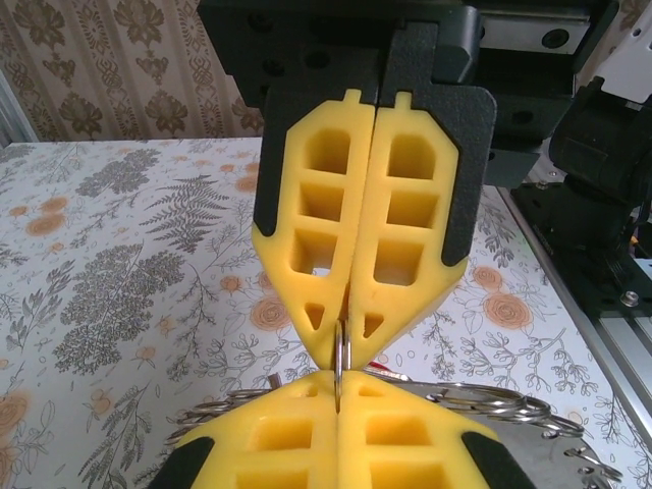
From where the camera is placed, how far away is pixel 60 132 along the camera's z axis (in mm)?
668

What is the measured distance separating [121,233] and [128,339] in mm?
155

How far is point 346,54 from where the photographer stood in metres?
0.10

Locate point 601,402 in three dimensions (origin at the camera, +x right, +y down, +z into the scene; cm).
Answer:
(19.2, 11.1, 27.7)

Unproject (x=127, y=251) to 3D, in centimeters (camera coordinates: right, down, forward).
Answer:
(-21.1, 0.6, 41.3)

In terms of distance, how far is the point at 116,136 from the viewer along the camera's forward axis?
671mm

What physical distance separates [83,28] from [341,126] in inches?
25.78

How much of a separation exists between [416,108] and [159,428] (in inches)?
10.85

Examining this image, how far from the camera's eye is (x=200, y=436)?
6.5 centimetres

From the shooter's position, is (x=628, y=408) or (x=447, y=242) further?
(x=628, y=408)

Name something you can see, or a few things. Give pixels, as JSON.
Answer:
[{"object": "keyring", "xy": [339, 355]}]

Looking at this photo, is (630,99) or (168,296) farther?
(168,296)

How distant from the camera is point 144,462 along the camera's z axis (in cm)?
25.4

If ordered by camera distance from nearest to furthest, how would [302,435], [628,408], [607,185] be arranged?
[302,435] < [628,408] < [607,185]

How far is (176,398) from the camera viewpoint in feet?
0.94

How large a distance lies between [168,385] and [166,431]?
3.6cm

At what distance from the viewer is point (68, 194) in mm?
501

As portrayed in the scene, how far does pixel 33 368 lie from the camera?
30.8 cm
